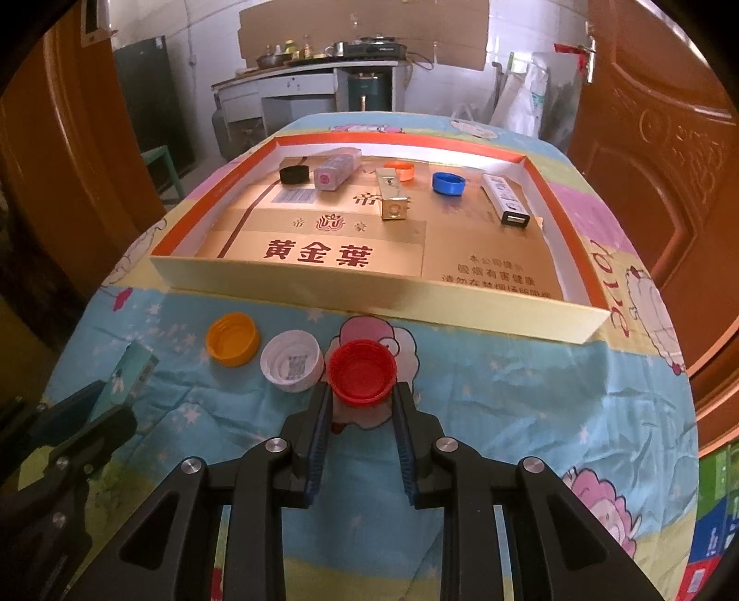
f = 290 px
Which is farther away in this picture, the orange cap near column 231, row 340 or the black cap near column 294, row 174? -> The black cap
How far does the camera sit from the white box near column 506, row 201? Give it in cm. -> 20.5 centimetres
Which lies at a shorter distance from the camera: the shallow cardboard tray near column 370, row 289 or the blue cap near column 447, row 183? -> The shallow cardboard tray
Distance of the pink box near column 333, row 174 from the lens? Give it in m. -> 0.225 metres
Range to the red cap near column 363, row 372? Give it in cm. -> 13.1 centimetres
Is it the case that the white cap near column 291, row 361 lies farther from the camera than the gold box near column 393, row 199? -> No
